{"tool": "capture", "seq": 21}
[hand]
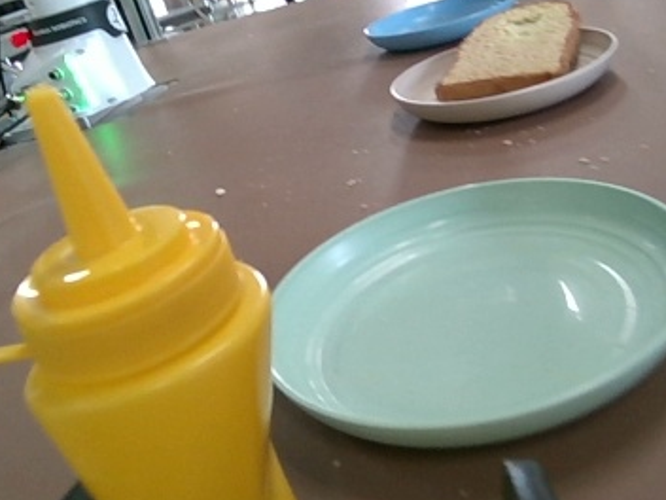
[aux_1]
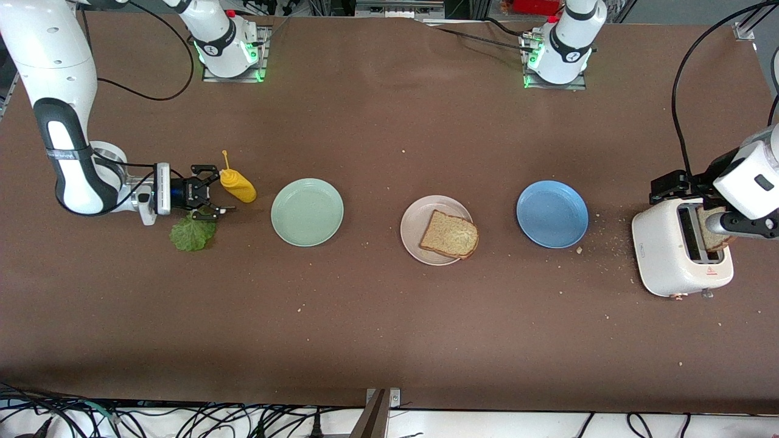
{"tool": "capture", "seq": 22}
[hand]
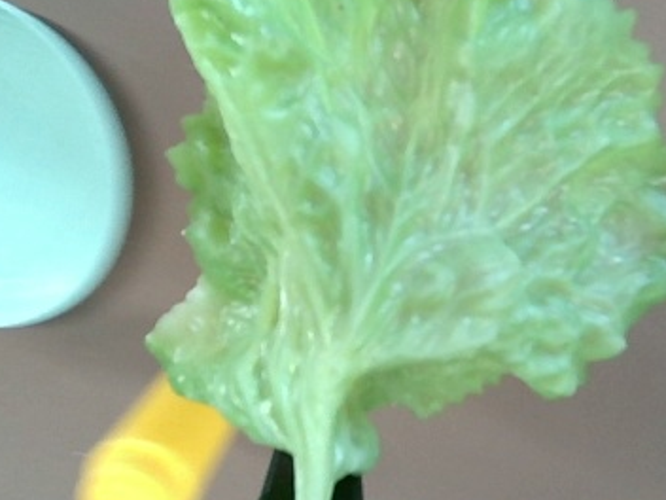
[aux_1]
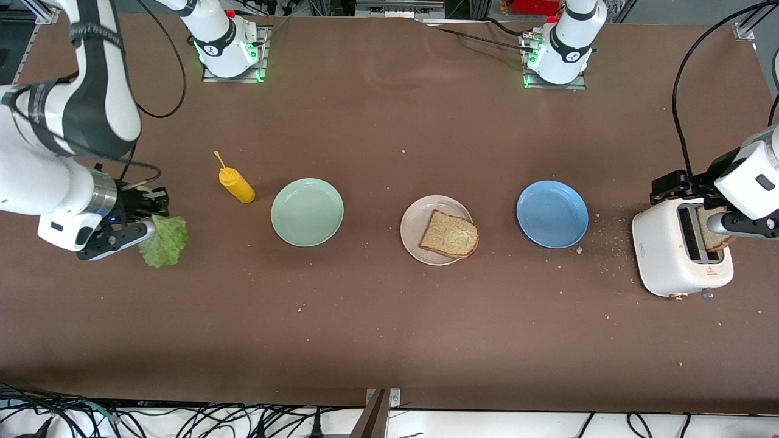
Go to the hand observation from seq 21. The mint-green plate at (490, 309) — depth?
13.4 inches
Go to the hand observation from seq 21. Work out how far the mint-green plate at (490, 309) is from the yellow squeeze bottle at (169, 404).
9.8 inches
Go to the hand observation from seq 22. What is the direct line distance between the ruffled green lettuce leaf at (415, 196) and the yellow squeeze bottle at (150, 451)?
9.4 inches
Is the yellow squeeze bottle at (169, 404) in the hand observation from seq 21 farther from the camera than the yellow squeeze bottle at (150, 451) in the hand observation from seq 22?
no
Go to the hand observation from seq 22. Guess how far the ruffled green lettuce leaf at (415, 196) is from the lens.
5.4 inches
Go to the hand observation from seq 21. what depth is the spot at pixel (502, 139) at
21.3 inches
